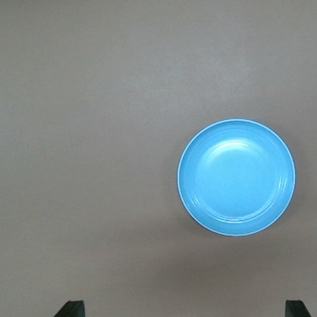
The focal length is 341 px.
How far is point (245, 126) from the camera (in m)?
0.569
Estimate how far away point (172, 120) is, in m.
0.580
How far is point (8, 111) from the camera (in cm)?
57.6
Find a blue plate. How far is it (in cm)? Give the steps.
Position in the image: (236, 177)
Edges: (194, 219), (278, 135)
Apparent span = √((278 − 194)² + (219 − 135)²) = 119 px
Real span ≈ 19.8 cm
Depth = focal length × real span ÷ apparent span = 341 × 19.8 ÷ 119 = 56.7 cm
